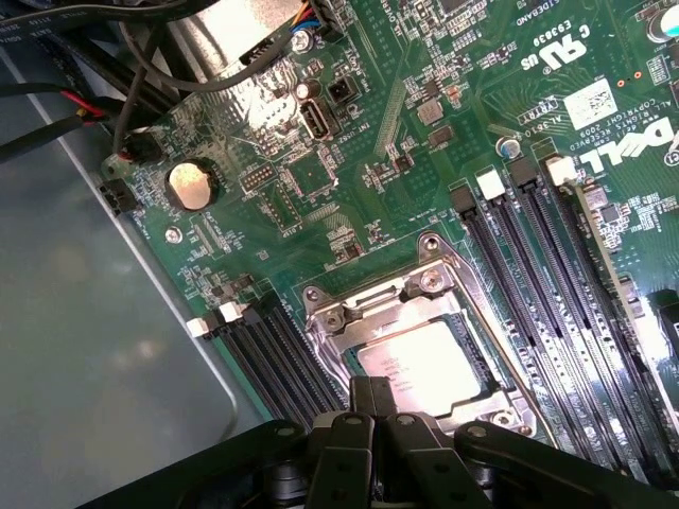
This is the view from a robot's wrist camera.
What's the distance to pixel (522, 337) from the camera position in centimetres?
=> Approximately 16.5 centimetres.
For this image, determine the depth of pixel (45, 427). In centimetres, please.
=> It's 13.3 centimetres away.
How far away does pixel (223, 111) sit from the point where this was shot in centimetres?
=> Its depth is about 16.6 centimetres.
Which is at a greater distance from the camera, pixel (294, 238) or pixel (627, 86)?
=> Pixel (294, 238) is the farther one.
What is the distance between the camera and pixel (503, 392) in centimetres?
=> It's about 17.2 centimetres away.
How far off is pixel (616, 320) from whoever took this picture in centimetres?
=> Close to 15.3 centimetres.
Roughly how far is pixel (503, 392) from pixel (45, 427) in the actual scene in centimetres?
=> Estimated: 16.7 centimetres.
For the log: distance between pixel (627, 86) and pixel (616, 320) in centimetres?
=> The distance is about 8.1 centimetres.
